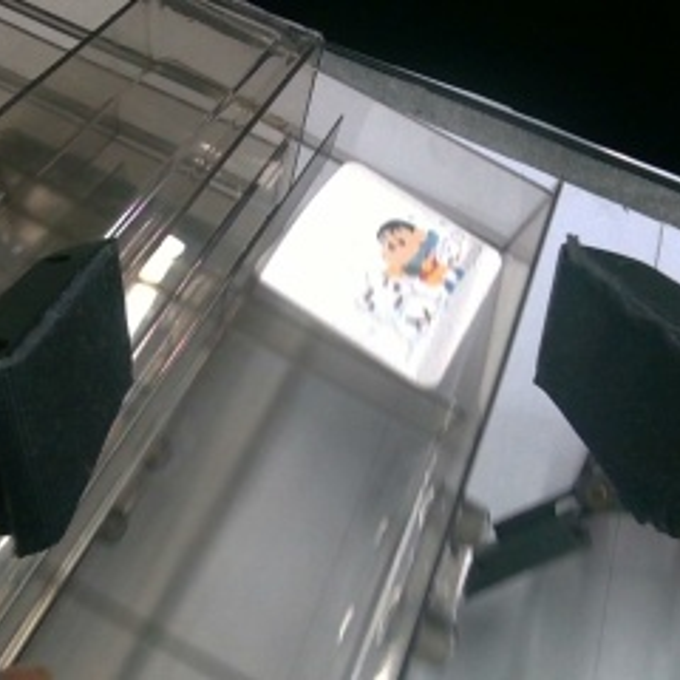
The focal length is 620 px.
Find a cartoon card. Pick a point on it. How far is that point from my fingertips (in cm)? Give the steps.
Where the fingertips would meet: pixel (322, 313), depth ≈ 10.8 cm
Cartoon card: pixel (389, 273), depth ≈ 17.6 cm
Ahead = object depth − fingertip depth = 17.6 − 10.8 = 6.8 cm
Right of the fingertips ≈ 2.2 cm
Down from the fingertips ≈ -1.5 cm
Straight-line distance = √(ahead² + right² + down²) = √(6.8² + 2.2² + (-1.5)²) = 7.3 cm
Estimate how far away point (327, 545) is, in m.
0.208
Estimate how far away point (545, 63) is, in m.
1.221
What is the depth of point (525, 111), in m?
1.313
